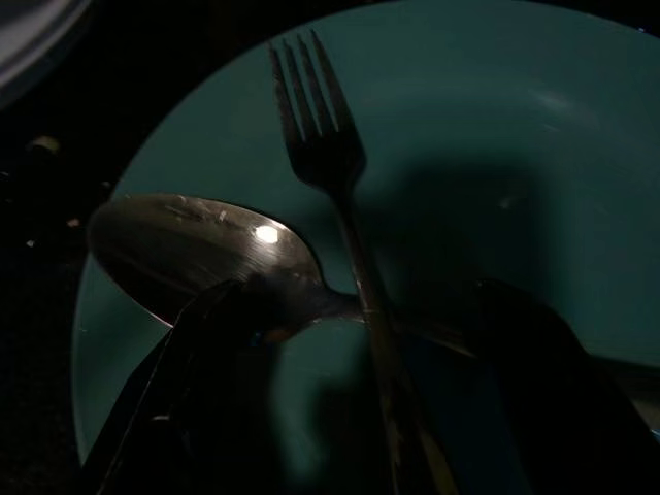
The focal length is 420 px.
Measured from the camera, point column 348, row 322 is 4.6 in away.
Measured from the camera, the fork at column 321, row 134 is 5.5 in away.
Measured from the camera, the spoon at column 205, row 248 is 4.7 in away.
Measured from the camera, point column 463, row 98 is 5.6 in away.
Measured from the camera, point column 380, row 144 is 5.5 in away.
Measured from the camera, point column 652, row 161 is 4.9 in away.
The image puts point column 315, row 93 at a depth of 5.7 in.
